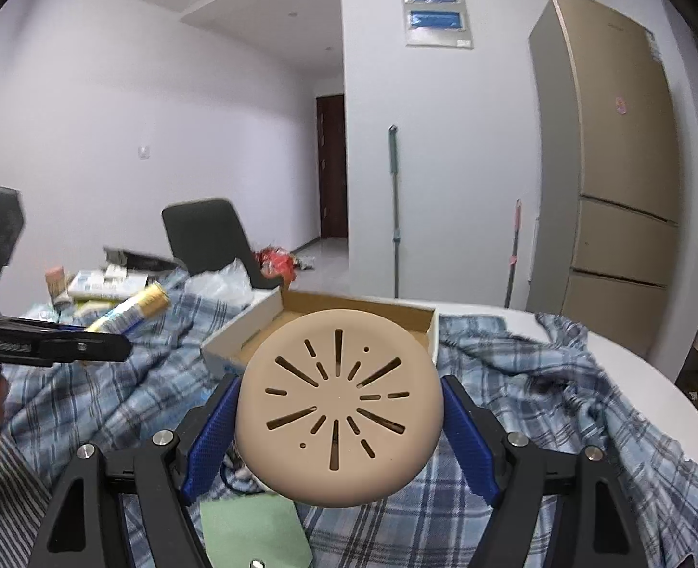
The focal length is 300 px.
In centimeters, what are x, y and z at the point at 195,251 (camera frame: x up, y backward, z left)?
(13.0, -100.8, 57.8)

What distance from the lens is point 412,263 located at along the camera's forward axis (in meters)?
1.442

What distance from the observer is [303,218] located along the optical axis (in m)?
3.811

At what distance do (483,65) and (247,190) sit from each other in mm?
2277

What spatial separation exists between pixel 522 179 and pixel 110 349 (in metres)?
1.490

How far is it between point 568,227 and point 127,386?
1225 millimetres

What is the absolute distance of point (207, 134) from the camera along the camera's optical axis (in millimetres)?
1956

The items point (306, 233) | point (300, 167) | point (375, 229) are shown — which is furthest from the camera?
point (306, 233)

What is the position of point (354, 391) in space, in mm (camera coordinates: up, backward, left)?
(-37, -98, -2)

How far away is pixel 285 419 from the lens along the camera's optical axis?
91mm

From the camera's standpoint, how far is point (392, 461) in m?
0.079

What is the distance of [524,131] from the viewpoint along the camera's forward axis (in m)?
1.064

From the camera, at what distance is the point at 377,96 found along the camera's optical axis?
47.99 inches

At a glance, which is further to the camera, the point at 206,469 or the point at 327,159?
the point at 327,159

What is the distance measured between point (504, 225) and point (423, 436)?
55.17 inches

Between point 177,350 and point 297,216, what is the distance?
3467 mm

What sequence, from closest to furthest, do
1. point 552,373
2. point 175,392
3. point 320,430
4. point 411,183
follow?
point 320,430 < point 552,373 < point 175,392 < point 411,183

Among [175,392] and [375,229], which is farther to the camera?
[375,229]

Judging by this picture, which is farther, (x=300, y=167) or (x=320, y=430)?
(x=300, y=167)

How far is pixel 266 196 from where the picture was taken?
2941mm

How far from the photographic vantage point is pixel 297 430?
0.087 metres

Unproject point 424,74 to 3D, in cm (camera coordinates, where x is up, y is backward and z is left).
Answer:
(99.3, -111.5, -36.5)

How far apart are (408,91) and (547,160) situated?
0.705 m
